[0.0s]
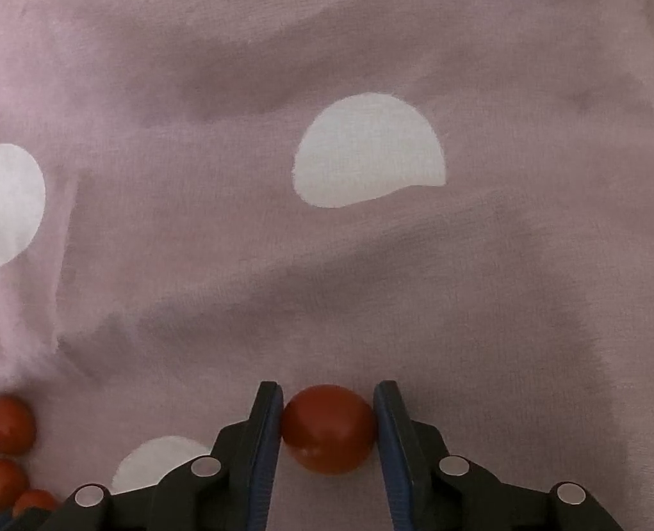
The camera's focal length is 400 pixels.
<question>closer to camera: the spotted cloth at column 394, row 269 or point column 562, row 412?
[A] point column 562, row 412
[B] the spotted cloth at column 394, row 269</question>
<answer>A</answer>
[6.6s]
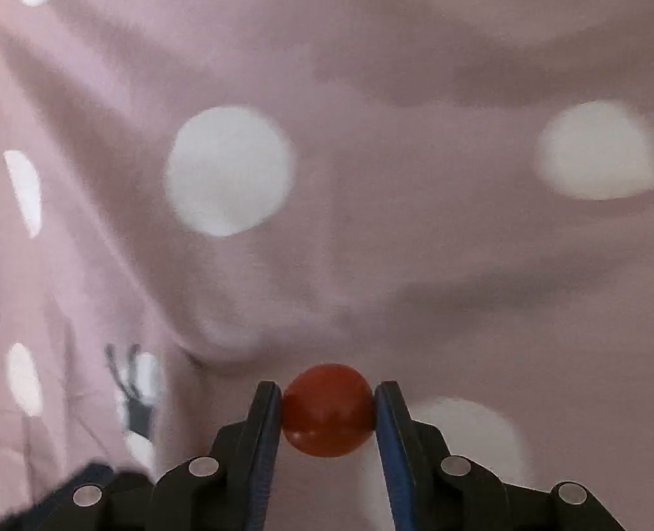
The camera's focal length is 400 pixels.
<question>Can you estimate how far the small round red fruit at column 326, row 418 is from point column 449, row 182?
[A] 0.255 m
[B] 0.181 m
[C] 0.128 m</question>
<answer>C</answer>
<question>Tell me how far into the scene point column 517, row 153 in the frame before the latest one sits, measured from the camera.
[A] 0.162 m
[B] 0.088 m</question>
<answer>A</answer>
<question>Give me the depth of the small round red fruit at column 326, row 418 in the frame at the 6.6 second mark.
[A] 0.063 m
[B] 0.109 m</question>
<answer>B</answer>
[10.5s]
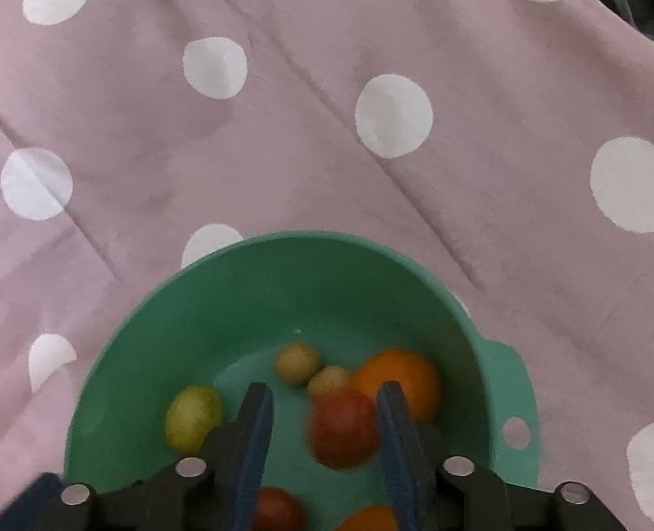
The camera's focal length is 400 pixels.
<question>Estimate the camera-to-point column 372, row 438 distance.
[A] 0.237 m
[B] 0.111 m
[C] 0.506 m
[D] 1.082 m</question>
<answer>B</answer>
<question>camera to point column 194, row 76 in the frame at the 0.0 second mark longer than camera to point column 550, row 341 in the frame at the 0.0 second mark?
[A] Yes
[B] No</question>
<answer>A</answer>
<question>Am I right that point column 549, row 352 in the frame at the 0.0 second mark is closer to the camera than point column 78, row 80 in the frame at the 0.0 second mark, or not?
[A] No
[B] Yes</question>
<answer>B</answer>
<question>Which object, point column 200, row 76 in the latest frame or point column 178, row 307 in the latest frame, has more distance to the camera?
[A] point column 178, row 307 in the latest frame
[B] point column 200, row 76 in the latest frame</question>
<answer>B</answer>
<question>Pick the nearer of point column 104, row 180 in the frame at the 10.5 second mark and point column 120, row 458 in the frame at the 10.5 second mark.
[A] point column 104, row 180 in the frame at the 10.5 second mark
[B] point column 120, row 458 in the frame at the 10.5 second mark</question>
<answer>B</answer>
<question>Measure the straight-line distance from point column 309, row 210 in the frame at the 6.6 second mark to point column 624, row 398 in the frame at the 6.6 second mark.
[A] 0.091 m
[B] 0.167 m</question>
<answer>B</answer>
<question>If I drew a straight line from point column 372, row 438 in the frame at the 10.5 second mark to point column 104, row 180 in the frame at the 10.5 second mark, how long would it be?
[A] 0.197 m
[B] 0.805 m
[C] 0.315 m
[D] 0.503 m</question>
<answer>C</answer>
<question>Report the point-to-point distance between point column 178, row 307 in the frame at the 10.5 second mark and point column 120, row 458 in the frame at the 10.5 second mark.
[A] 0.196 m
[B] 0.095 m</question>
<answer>B</answer>
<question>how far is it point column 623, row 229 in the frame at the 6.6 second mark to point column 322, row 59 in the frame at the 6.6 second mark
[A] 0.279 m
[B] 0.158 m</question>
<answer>B</answer>
